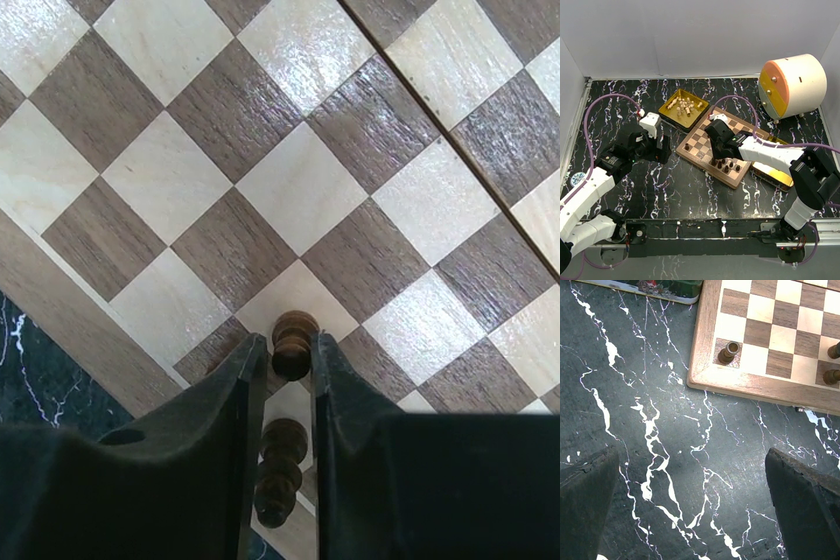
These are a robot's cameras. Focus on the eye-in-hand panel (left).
(1) Distance of the point at [260, 147] from the lens? Reply in plain English.
Solution: 0.156 meters from the camera.
(2) How far is the board at [472, 174] from me, looking through this camera? Reply in plain English.
Solution: It's roughly 0.151 meters from the lens.
(3) For this image, determine the depth of the point at [310, 226]. Reply in plain English.
Solution: The camera is 0.161 meters from the point at [310, 226].
(4) What's the camera's distance to the point at [395, 82]? Reply in plain English.
Solution: That's 0.147 meters.
(5) How much distance lies between the board at [472, 174] and the point at [201, 177], point to point? Reply in plain English.
Solution: It's about 0.084 meters.
(6) Where along the depth axis is the point at [296, 313], counting from the camera? Reply in plain English.
Solution: It's 0.167 meters away.
(7) 0.2 meters: is the point at [305, 94] farther than that from the camera?
Solution: No
